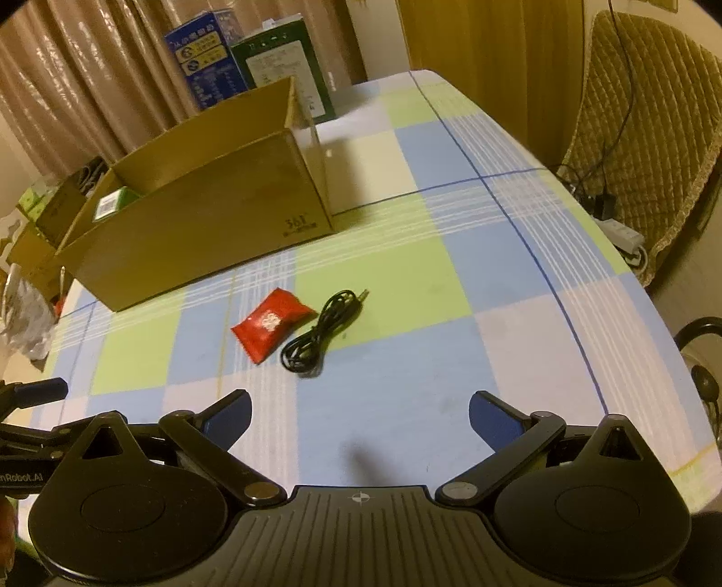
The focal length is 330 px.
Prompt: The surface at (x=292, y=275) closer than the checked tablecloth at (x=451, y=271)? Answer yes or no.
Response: No

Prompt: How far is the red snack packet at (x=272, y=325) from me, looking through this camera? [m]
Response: Approx. 0.274m

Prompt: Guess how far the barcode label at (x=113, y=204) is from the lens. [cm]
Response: Approx. 26.7cm

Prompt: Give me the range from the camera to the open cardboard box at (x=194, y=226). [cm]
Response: Approx. 30.3cm

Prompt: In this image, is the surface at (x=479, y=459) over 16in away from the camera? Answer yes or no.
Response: No

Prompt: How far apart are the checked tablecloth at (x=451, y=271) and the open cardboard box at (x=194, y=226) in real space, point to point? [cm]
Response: Approx. 25.2cm

